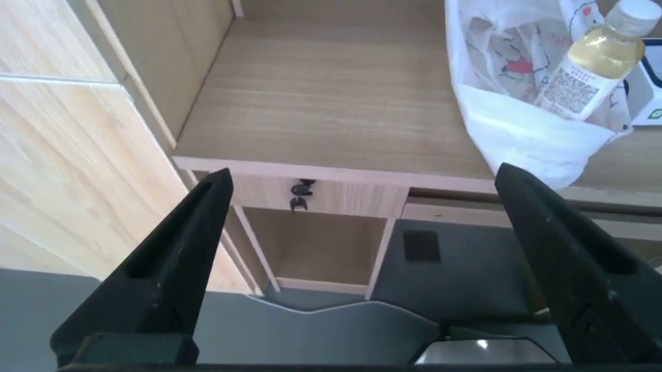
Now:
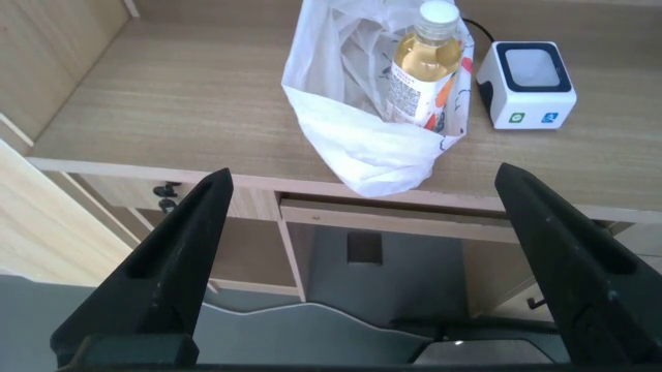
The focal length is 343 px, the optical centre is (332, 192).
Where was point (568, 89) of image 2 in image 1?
out of view
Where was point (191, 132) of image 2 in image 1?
[331, 130]
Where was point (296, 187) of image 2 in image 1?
[443, 184]
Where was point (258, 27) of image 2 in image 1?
[363, 26]
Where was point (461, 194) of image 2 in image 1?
[613, 190]
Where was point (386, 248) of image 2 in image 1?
[444, 246]
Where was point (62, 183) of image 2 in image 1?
[186, 182]
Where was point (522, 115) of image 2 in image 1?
out of view
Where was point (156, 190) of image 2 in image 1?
[295, 189]
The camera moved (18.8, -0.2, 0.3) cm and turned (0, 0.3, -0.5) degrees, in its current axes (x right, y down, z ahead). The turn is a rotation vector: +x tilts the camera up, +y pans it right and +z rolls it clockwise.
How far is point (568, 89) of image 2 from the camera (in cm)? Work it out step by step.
Match in image 1: out of view, so can't triangulate
Estimated depth ≈ 44.3 cm
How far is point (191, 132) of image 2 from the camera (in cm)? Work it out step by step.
Match in image 1: (331, 130)
Lens distortion: small
Without the rotation = (331, 130) rotated by (0, -0.3, 0.5) degrees = (330, 130)
Disparity in x = 330 − 191 = 139 px
Pixels from centre = 330 − 332 = -2 px
Depth = (focal length × move right − pixels from centre × move ahead) ÷ disparity = (343 × 18.8 − (-2) × 0.3) ÷ 139 = (6448.4 − (-0.6)) ÷ 139 = 6449 ÷ 139 = 46.4 cm
